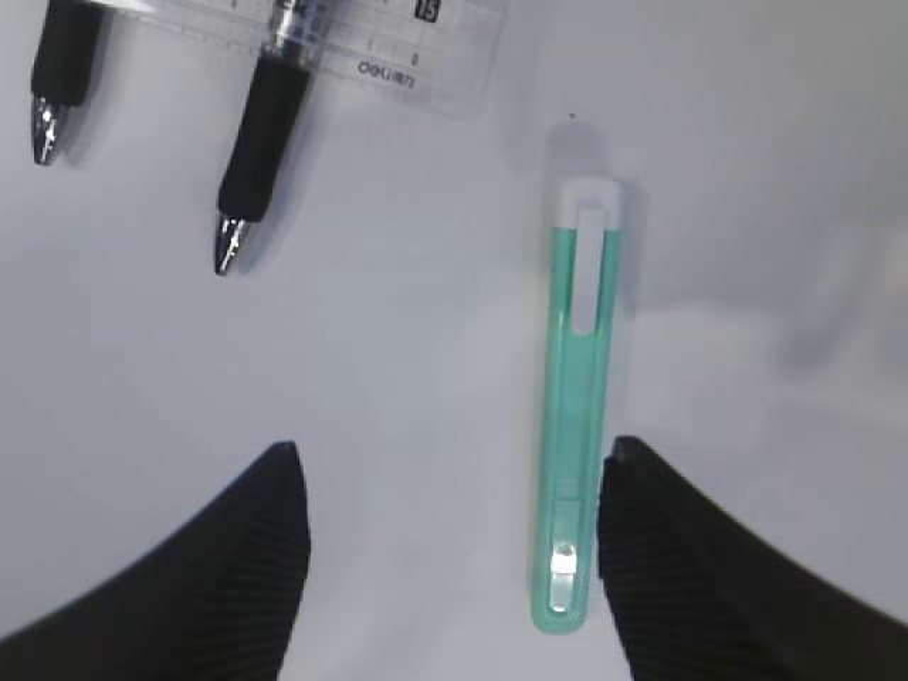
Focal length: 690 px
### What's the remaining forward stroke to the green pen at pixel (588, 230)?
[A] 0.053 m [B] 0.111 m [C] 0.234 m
[A] 0.053 m

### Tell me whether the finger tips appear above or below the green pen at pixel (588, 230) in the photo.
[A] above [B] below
[B] below

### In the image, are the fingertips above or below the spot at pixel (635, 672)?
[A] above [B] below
[A] above

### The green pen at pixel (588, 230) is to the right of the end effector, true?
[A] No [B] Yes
[B] Yes

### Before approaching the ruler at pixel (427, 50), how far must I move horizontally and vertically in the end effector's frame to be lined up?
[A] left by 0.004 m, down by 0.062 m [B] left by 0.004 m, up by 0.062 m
[B] left by 0.004 m, up by 0.062 m

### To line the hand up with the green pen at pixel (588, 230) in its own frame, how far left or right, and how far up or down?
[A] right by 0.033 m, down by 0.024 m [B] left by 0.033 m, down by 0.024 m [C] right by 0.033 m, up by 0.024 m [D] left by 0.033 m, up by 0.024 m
[C] right by 0.033 m, up by 0.024 m

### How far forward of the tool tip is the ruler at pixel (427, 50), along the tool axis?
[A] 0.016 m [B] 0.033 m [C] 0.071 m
[C] 0.071 m

